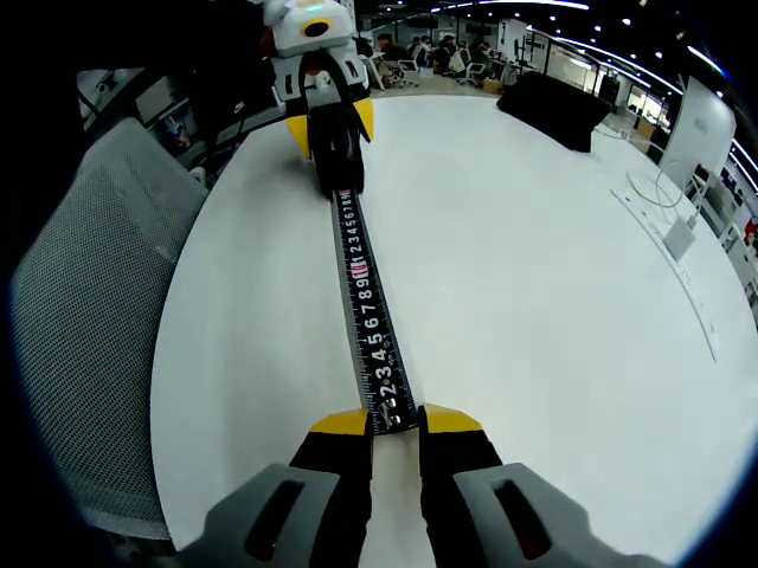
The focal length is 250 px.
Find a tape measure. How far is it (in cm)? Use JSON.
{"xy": [385, 389], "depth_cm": 12.5}
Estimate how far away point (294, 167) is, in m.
0.281
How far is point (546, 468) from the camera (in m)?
0.095
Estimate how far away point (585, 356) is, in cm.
12.8
